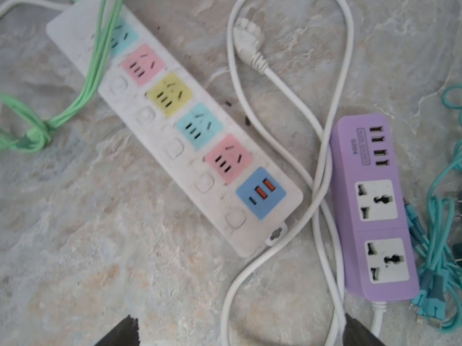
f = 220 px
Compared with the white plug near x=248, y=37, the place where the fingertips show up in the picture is lower.
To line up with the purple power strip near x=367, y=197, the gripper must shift right.
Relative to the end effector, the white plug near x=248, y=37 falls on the right.
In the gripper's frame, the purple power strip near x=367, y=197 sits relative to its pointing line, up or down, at 5 millimetres up.
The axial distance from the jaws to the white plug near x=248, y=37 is 219 millimetres.
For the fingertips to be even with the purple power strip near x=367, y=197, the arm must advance 117 millimetres.
